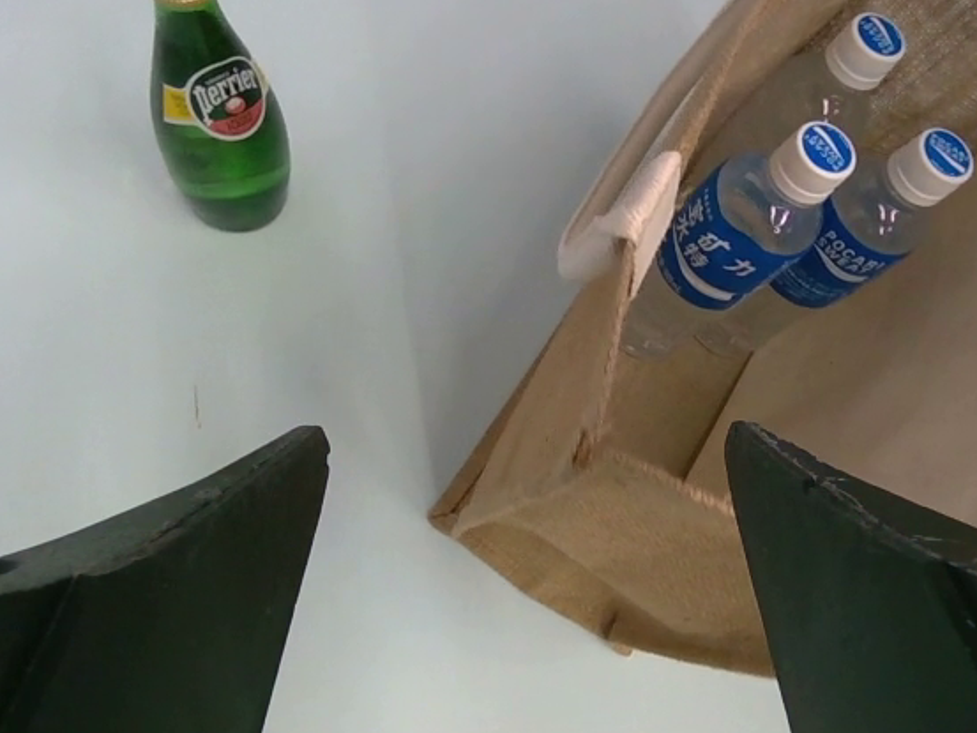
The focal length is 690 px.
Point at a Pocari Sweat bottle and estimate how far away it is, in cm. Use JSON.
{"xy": [748, 221], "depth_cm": 32.6}
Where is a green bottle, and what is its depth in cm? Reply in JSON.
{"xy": [218, 119], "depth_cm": 33.9}
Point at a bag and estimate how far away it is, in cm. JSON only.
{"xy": [933, 384], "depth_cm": 33.2}
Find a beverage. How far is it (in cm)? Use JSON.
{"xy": [818, 85], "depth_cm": 35.0}
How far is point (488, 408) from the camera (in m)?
0.439
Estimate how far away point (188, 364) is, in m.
0.404
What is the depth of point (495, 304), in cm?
46.3
